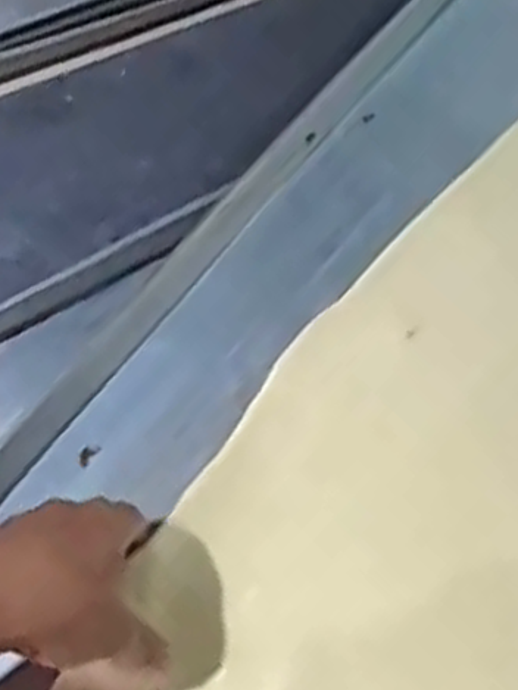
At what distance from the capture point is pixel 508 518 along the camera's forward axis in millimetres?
607

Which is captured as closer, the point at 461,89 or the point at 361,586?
the point at 361,586

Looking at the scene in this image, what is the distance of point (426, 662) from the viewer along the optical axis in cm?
57.9

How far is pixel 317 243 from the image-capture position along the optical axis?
669mm

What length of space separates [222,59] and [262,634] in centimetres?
40.6

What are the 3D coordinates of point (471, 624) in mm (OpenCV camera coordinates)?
(107, 141, 589)

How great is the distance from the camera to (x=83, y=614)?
45.3 cm

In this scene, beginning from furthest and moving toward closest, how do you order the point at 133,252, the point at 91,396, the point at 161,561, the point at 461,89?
the point at 461,89
the point at 133,252
the point at 91,396
the point at 161,561

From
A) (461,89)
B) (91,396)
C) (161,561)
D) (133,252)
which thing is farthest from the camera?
(461,89)

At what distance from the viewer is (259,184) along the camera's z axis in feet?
2.18

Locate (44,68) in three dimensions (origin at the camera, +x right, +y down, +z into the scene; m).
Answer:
(-0.153, -0.198, 0.768)

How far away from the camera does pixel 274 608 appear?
0.58 m

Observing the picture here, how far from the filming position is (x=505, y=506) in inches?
23.94

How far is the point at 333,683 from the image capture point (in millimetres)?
569

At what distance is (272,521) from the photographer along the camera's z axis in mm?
596

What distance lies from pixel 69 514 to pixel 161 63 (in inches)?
15.40

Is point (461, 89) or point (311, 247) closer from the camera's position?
point (311, 247)

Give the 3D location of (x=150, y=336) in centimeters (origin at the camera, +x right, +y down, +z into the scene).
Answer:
(-6.2, -0.5, 62.8)

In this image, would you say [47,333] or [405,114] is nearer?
[47,333]

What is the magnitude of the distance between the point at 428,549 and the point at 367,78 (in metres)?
0.31

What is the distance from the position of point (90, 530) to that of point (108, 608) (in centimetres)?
3.6

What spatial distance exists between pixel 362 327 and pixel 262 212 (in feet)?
0.30

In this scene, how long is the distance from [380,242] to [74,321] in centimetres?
19.2
